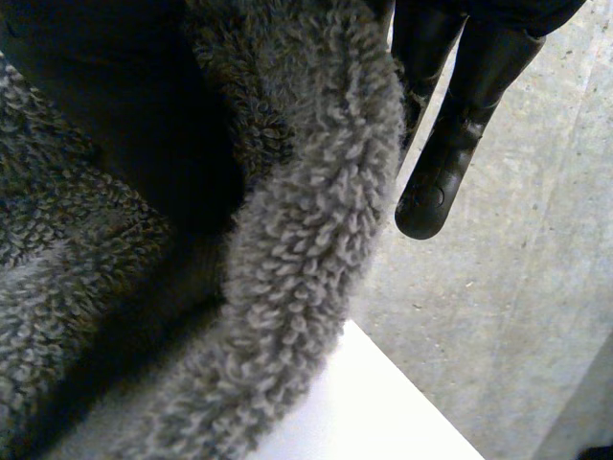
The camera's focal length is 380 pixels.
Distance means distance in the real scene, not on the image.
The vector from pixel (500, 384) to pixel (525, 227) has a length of 34.4 cm.
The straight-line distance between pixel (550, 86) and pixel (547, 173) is 15.0 cm.
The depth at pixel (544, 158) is 66.2 cm.
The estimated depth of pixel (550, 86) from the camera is 62.5 cm.
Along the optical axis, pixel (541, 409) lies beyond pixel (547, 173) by 18.5 cm.
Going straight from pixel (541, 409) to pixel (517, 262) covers 41.2 cm.
